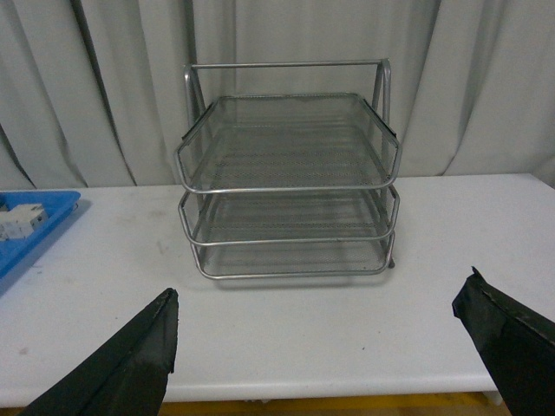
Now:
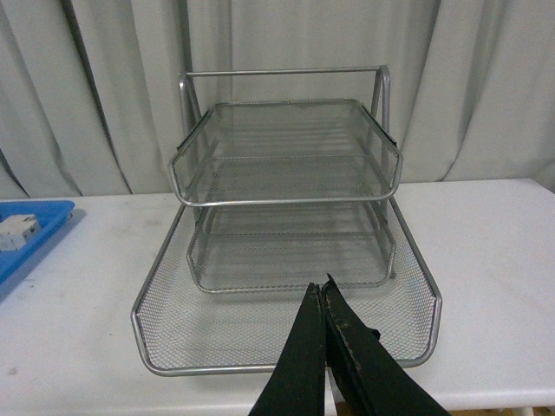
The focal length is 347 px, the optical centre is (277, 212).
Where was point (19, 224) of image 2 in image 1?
[27, 213]
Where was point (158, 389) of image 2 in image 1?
hidden
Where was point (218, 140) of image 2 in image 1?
[222, 132]
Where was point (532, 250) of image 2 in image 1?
[529, 242]
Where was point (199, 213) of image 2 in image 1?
[203, 203]
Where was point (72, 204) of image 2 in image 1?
[78, 194]
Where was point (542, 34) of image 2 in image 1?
[542, 29]
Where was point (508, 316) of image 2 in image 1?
hidden
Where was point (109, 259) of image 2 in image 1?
[115, 247]
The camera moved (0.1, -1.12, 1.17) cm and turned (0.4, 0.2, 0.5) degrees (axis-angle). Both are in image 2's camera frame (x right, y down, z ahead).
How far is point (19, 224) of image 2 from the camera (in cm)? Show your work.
In image 1: (27, 213)
Lens distortion: small
With the camera's turn undone = (27, 213) rotated by (-0.4, -0.2, -0.5) degrees = (25, 218)
Shift in x = 25 − 19 = 6 px, too small to triangulate
Depth ≈ 59.2 cm
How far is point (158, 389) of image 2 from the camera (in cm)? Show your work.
In image 1: hidden, so can't triangulate
Depth ≈ 36.3 cm
